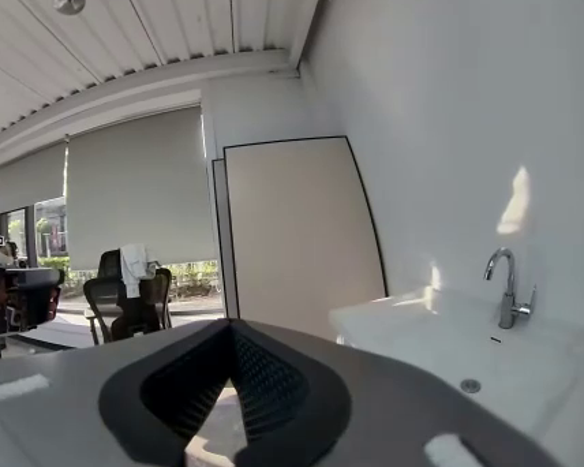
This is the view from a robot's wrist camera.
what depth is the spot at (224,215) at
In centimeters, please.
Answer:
154.7cm
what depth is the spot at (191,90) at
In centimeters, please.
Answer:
157.9cm
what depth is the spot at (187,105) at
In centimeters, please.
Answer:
173.3cm
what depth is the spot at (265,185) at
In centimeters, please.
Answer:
129.3cm
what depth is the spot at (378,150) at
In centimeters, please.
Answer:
119.9cm
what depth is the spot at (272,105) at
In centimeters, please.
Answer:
175.6cm
